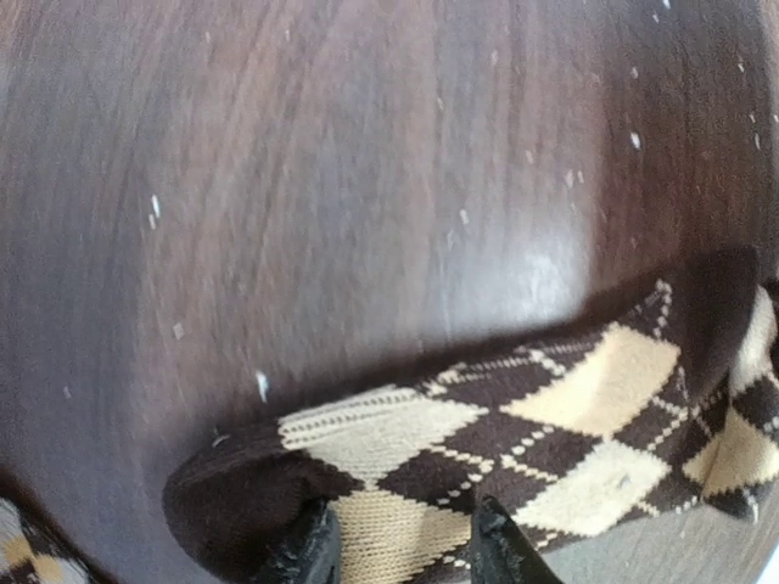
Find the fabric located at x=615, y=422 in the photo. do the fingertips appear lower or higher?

Lower.

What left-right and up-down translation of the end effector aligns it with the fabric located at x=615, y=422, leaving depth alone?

57 millimeters right, 17 millimeters up.

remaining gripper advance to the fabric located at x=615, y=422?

14 millimeters.

